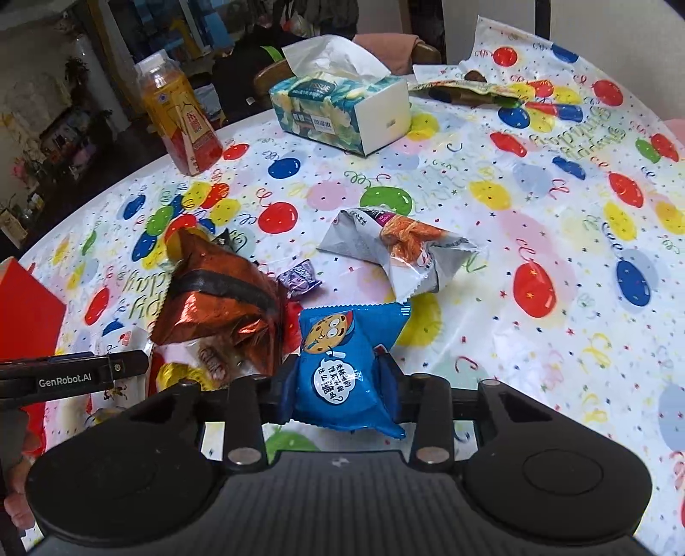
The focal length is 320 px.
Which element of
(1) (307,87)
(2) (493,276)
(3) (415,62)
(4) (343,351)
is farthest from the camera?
(3) (415,62)

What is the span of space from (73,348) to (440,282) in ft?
1.206

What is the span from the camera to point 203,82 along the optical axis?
8.547 ft

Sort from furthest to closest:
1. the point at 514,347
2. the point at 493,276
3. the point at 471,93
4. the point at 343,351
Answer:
the point at 471,93 → the point at 493,276 → the point at 514,347 → the point at 343,351

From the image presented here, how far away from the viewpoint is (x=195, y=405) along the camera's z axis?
0.076 metres

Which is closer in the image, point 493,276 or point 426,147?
point 493,276

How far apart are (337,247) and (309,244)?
1.23 inches

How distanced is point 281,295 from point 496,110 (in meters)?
0.355

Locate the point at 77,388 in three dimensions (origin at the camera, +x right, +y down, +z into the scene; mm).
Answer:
(-148, 59, 130)

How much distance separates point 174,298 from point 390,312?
0.123 meters

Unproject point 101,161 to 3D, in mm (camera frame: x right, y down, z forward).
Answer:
(-2811, -1472, 2826)

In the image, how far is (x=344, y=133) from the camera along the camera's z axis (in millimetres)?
314

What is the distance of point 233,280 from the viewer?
0.184m

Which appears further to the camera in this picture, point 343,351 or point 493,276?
point 493,276

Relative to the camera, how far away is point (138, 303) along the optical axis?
27.3 centimetres

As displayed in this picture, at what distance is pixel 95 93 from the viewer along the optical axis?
107.69 inches

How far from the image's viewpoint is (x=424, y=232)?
0.172m

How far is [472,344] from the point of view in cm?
18.6

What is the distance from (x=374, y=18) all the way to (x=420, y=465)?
6.958ft

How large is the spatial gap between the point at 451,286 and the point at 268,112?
0.424 meters

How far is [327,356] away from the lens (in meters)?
0.117

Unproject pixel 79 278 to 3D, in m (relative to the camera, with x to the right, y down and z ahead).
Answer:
(-0.350, -0.010, 0.330)

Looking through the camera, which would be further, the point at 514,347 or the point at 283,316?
the point at 283,316
